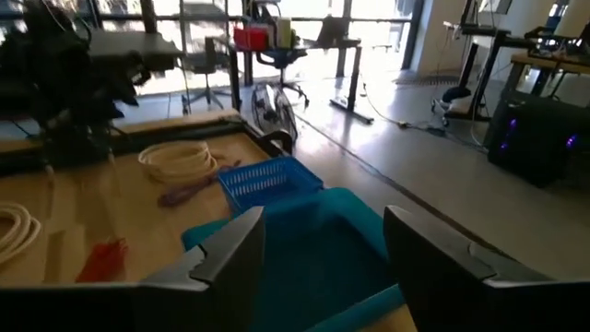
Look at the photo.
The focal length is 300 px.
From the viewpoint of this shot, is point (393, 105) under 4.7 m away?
Yes
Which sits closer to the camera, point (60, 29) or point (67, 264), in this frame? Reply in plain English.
Weighing point (60, 29) against point (67, 264) for camera distance, the nearer is point (67, 264).
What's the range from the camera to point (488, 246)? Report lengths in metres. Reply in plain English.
Point (488, 246) is at a depth of 1.66 m.
